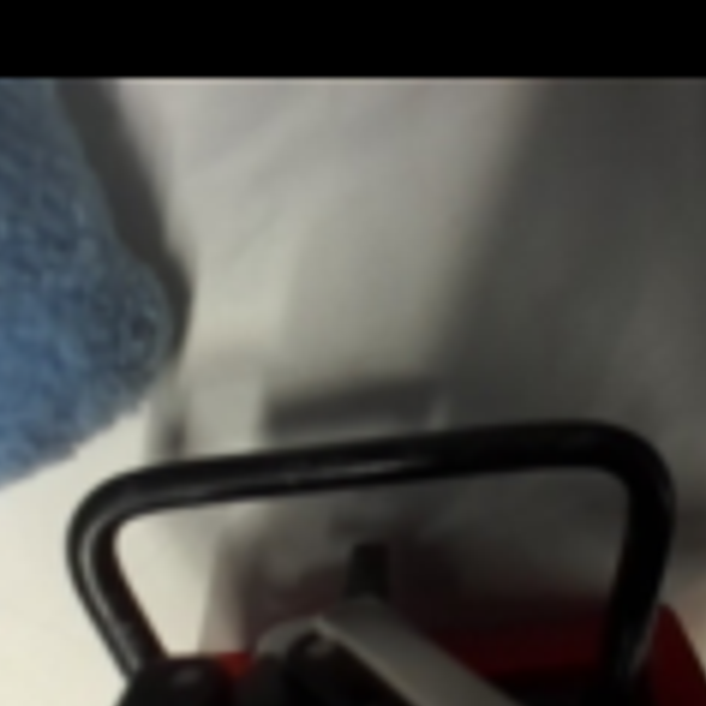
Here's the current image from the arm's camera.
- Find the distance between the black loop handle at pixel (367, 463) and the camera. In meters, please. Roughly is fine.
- 0.11m
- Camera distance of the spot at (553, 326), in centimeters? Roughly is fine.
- 14cm
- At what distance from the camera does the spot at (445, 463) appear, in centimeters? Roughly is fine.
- 11cm
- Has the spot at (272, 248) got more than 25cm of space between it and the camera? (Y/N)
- N
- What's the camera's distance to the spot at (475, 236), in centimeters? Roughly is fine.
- 13cm
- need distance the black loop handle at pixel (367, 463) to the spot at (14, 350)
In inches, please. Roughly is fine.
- 2in
